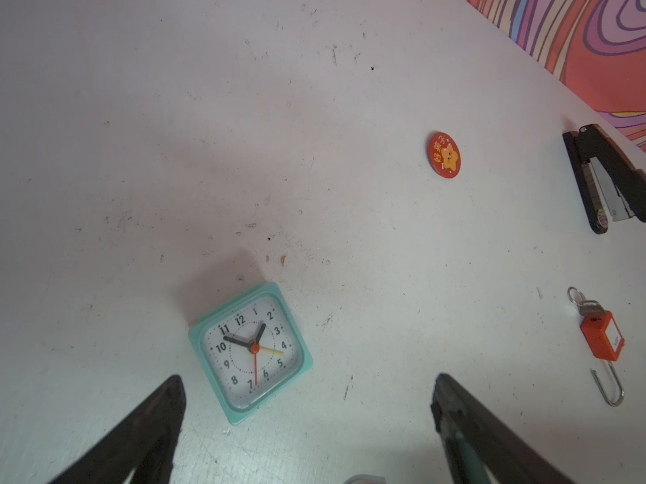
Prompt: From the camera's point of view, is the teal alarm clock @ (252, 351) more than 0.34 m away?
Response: no

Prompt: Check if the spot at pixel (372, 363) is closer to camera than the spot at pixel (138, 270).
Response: no

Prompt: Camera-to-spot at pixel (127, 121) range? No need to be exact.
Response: 0.18 m

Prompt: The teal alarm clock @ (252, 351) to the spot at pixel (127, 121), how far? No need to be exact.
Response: 0.17 m

